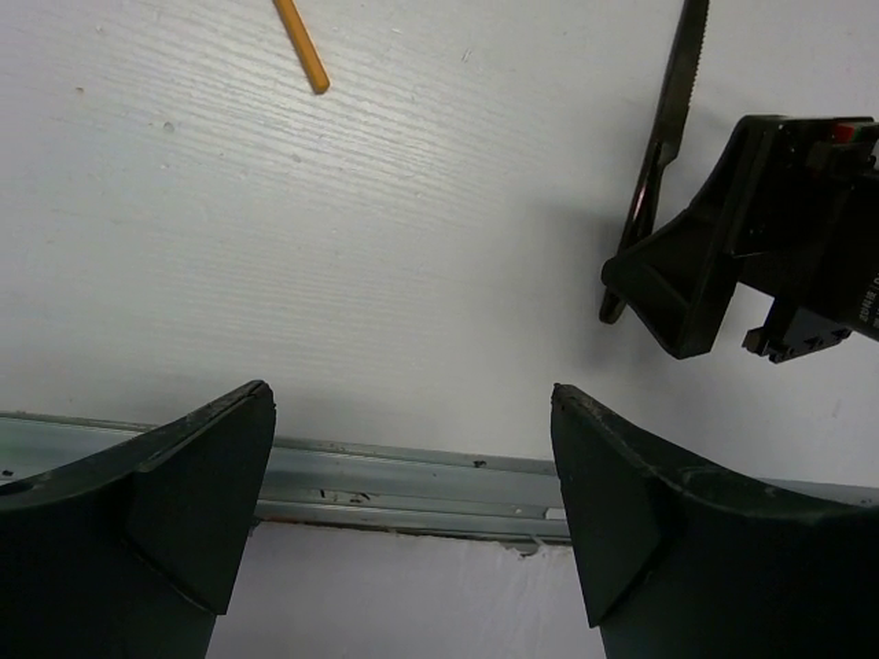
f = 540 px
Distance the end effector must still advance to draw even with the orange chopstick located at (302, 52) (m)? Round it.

0.16m

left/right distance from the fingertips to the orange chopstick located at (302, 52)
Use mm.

left: 52mm

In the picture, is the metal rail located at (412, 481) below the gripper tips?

yes

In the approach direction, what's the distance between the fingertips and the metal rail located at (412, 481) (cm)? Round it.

4cm

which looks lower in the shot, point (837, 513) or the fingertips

point (837, 513)

